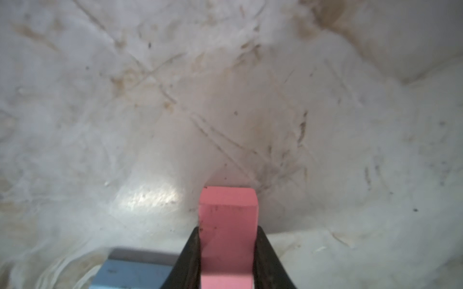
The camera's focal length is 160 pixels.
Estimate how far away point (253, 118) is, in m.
0.081
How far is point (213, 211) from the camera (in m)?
0.076
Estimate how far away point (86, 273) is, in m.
0.104
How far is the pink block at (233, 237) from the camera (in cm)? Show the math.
Physical size ≈ 2.7 cm
Edge pixels: (199, 237), (255, 237)
Size in the image = 255 − 199 = 56 px
Depth = focal length × physical size / size in the image = 160 × 2.7 / 56 = 7.7 cm
